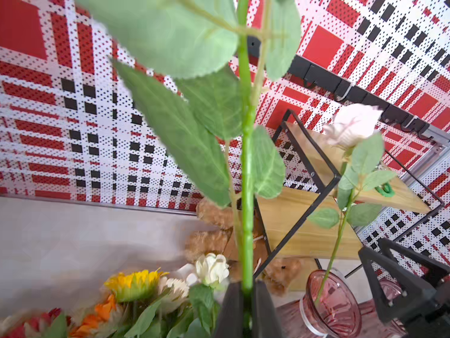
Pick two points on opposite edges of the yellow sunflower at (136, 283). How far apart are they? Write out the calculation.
True size ≈ 4.3 cm
Opposite edges: (135, 272), (138, 299)
Apparent size = √((138 − 135)² + (299 − 272)²) = 27 px
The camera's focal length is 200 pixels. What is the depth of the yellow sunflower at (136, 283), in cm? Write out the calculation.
Distance = focal length × true size ÷ apparent size = 200 × 4.3 ÷ 27 = 31.9 cm
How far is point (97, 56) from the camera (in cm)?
33.8
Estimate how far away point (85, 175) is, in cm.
49.1
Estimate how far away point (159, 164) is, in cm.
51.7
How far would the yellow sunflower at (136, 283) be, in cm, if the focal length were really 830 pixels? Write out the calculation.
Distance = focal length × true size ÷ apparent size = 830 × 4.3 ÷ 27 = 132.2 cm
